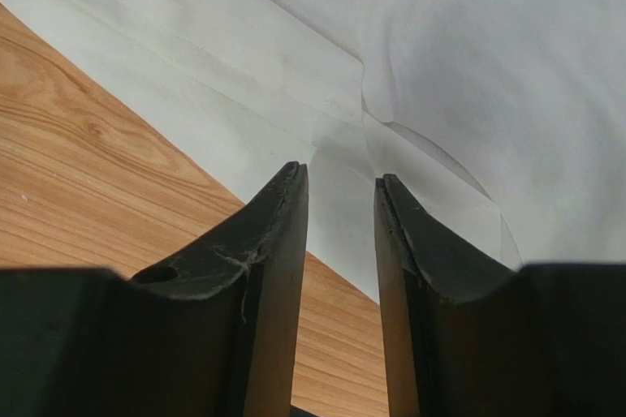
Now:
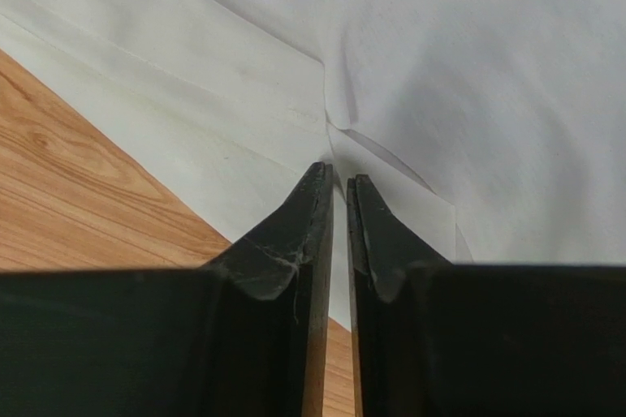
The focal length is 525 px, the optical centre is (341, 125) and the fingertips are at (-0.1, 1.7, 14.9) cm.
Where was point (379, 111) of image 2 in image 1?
[421, 103]
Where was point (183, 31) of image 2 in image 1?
[230, 24]
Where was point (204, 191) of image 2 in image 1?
[248, 177]
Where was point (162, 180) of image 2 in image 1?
[205, 167]
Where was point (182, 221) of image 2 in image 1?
[228, 207]
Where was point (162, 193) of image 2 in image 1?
[209, 180]
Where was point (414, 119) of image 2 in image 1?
[457, 111]
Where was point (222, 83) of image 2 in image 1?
[266, 74]
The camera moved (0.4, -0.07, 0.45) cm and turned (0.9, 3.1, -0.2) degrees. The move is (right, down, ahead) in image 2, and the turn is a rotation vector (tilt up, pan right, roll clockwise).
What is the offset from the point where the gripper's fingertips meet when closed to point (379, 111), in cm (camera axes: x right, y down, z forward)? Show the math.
Same point in image 1: (421, 103)
Lens distortion: small
Corrected for the turn = (421, 103) rotated by (-0.9, -3.1, 0.2) degrees = (392, 112)
Disparity in x = 392 - 379 = 13 px
Pixels from centre = 392 - 341 = 51 px
Depth = (focal length * move right - pixels from centre * move ahead) / disparity = (525 * 0.4 - 51 * 0.45) / 13 = (210 - 22.95) / 13 = 187.05 / 13 = 14.4 cm
Right of the camera = (x - centre x) * depth / focal length = (379 - 341) * 14.4 / 525 = 1.0 cm
Down from the camera = (y - centre y) * depth / focal length = (111 - 125) * 14.4 / 525 = -0.4 cm
From the fingertips = (right, down, depth) - fingertips = (1.0, -0.4, 14.4) - (-0.1, 1.7, 14.9) = (1.1, -2.1, -0.5) cm
Is that point where the fingertips would close? maybe
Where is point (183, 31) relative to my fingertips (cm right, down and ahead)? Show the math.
Same point in image 1: (230, 24)
Lens distortion: small
Corrected for the turn = (230, 24) rotated by (-0.9, -3.1, 0.2) degrees = (201, 31)
Disparity in x = 201 - 183 = 18 px
Pixels from centre = 201 - 341 = -140 px
Depth = (focal length * move right - pixels from centre * move ahead) / disparity = (525 * 0.4 - (-140) * 0.45) / 18 = (210 - (-63)) / 18 = 273 / 18 = 15.2 cm
Right of the camera = (x - centre x) * depth / focal length = (183 - 341) * 15.2 / 525 = -4.6 cm
Down from the camera = (y - centre y) * depth / focal length = (31 - 125) * 15.2 / 525 = -2.7 cm
From the fingertips = (right, down, depth) - fingertips = (-4.6, -2.7, 15.2) - (-0.1, 1.7, 14.9) = (-4.5, -4.4, 0.3) cm
Is that point where the fingertips would close? no
